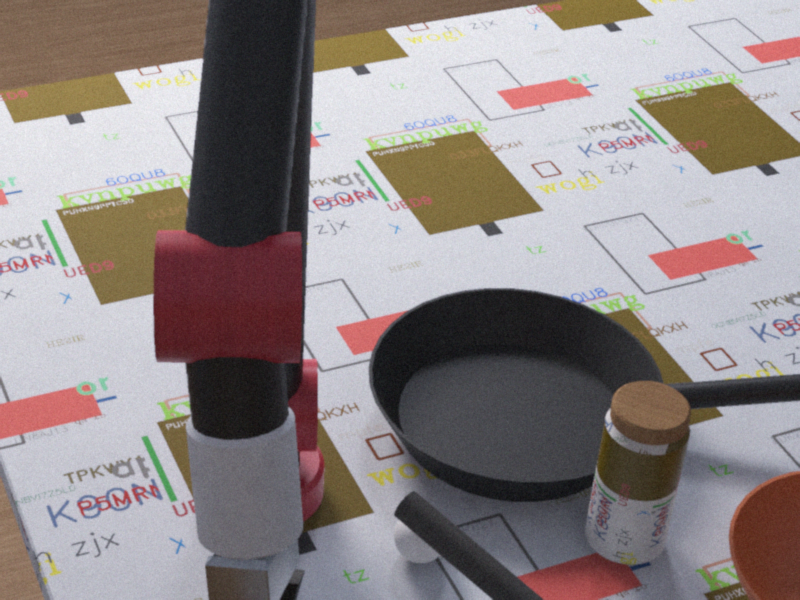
1. Distance of the pan near <521, 389> from the lens?
4.5 ft
2. Distance of the jar near <638, 472> from the lens?
3.8 ft
3. Distance of the spot at pixel <287, 111> from the lens?
2.8 ft
4. Distance of the spot at pixel <389, 145> from the lens?
5.4 ft
5. Distance of the spot at pixel <384, 178> from the lens?
5.3 ft
6. Distance of the spot at pixel <323, 307> from the lens?
4.7 ft
